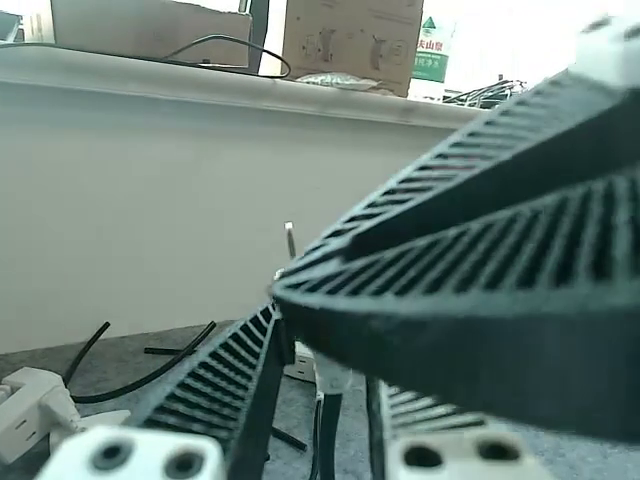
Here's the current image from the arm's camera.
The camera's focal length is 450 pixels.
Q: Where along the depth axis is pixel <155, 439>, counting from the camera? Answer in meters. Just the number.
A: 0.073
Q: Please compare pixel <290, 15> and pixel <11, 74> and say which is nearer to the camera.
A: pixel <11, 74>
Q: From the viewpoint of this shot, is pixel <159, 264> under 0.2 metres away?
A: no
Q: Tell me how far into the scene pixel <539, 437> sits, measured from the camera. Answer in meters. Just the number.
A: 0.358
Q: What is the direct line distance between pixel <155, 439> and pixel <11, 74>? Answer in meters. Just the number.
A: 0.386
